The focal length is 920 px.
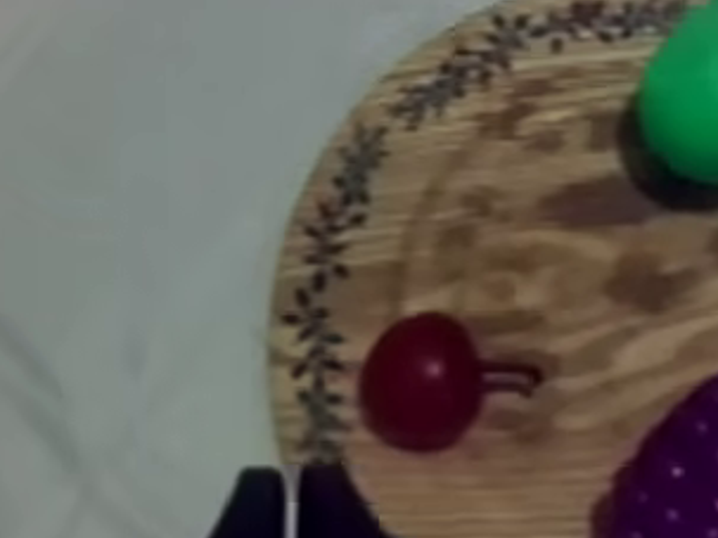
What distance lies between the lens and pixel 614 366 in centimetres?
38.2

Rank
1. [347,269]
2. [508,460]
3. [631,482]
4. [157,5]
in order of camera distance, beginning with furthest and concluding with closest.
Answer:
[157,5] → [347,269] → [508,460] → [631,482]

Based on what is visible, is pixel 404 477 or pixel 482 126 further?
pixel 482 126

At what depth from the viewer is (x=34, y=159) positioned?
0.481 m

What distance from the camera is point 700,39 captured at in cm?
35.7

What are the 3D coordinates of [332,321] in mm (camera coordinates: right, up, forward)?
(-12, -23, 407)

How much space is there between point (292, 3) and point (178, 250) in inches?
5.84

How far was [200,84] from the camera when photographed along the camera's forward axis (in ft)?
1.558

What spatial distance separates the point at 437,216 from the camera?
0.419 metres

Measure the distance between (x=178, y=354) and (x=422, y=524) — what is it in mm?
142

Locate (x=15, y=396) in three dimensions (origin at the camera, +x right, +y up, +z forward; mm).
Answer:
(-173, -64, 437)

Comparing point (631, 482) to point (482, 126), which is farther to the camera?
point (482, 126)

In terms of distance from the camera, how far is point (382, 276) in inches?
16.20

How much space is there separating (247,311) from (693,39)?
23.6 centimetres

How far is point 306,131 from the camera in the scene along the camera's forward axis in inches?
17.81

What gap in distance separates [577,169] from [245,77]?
177 mm

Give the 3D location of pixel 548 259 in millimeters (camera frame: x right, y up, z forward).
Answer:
(85, 5, 404)

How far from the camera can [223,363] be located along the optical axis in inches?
16.58

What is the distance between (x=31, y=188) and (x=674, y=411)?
345mm

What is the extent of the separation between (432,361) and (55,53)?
0.301 meters

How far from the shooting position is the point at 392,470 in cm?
38.2

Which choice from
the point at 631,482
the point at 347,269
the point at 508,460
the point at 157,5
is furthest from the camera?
the point at 157,5

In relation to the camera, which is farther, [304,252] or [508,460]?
[304,252]
